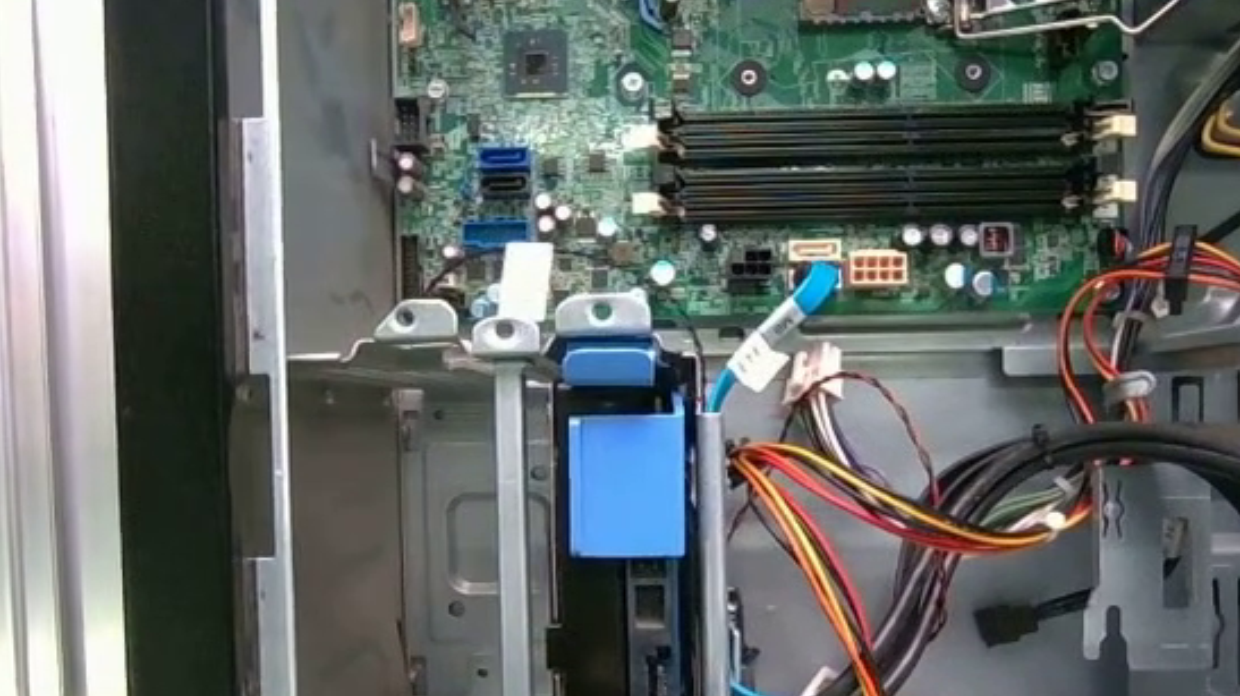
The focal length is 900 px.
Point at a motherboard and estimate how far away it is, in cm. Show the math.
Pixel: (708, 85)
Edge pixels: (395, 100), (1118, 100)
Size in pixels = 1118 − 395 = 723 px
Actual size ≈ 24.3 cm
Distance from the camera = focal length × actual size / size in pixels = 900 × 24.3 / 723 = 30.2 cm
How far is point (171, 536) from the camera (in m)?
0.152
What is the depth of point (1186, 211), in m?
0.309
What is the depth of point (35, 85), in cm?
32.7
